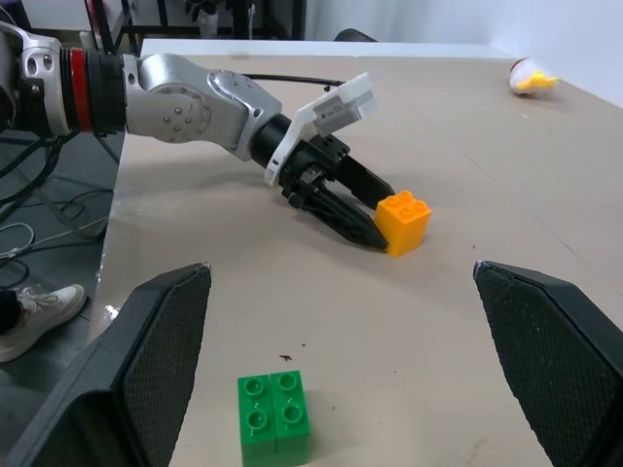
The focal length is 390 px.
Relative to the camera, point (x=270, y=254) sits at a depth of 29 cm.
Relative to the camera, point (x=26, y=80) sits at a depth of 25 cm.
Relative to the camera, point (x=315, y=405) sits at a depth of 21 cm.
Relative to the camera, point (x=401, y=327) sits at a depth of 25 cm.
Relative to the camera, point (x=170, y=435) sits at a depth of 7 cm.
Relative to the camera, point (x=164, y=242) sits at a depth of 29 cm.
